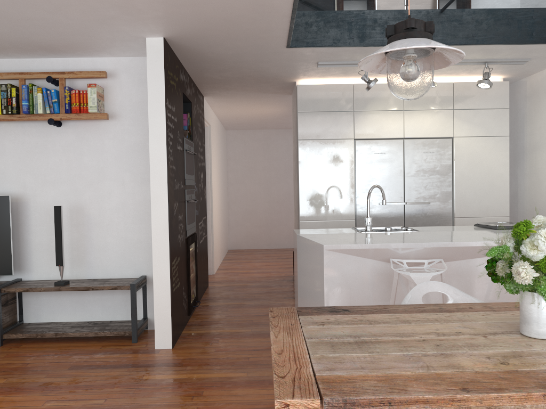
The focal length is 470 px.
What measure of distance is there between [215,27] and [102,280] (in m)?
2.41

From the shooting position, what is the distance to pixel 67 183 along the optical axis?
4.32 m

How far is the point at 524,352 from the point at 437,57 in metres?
1.08

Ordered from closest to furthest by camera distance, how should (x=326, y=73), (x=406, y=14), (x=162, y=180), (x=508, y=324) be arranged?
(x=508, y=324)
(x=162, y=180)
(x=406, y=14)
(x=326, y=73)

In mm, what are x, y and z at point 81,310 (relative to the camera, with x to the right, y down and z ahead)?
(-1770, 982, 4366)

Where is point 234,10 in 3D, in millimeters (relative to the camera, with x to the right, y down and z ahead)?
(-260, -1322, 3224)

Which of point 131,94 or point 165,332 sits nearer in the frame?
point 165,332

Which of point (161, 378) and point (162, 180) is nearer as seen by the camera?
point (161, 378)

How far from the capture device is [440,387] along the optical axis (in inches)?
51.6

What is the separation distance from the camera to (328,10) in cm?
406

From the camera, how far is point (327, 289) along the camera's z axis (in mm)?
3449

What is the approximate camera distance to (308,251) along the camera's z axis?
3.69m

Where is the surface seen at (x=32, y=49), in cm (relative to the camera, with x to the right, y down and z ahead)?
(-204, -131, 401)

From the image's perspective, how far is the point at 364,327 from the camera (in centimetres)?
188

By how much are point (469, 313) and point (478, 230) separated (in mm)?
2114

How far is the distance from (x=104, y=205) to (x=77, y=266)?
2.00 feet

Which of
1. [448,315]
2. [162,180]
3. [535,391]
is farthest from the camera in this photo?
[162,180]

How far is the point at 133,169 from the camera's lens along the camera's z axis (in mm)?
4327

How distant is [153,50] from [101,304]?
91.4 inches

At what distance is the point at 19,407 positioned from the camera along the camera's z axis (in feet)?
9.37

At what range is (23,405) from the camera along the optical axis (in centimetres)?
288

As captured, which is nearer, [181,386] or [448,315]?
[448,315]

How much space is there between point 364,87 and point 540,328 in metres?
4.02
